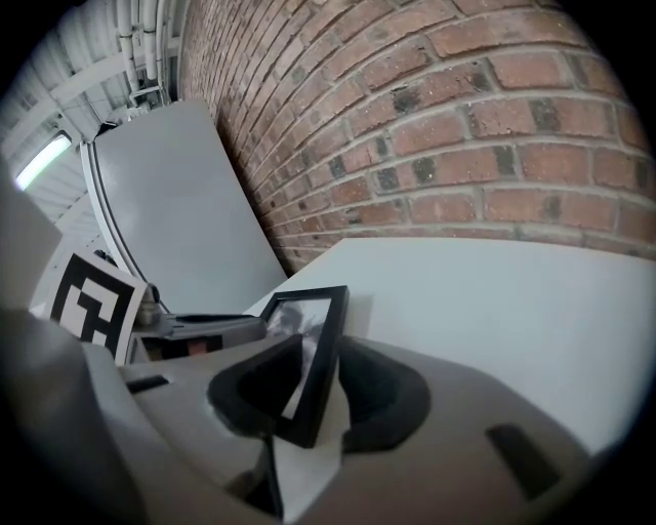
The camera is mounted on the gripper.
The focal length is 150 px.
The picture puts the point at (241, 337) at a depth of 0.128 metres.
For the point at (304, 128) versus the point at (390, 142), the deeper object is the point at (304, 128).
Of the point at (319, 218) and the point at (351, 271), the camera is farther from the point at (319, 218).
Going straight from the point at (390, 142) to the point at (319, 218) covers 0.271 metres.
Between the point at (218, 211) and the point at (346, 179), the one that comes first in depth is the point at (346, 179).
